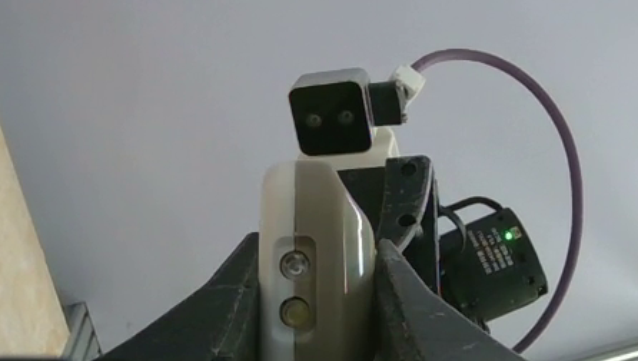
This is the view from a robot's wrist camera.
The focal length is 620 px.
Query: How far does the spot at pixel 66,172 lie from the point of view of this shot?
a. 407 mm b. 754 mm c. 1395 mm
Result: b. 754 mm
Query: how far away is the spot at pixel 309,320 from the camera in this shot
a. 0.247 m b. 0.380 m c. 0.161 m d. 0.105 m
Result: d. 0.105 m
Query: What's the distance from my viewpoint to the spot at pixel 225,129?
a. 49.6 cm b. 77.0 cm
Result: b. 77.0 cm
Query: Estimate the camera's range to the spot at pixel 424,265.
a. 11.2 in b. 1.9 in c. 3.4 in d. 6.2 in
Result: a. 11.2 in
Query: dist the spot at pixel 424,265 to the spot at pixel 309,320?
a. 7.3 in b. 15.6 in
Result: a. 7.3 in
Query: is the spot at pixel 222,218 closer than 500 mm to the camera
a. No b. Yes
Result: a. No
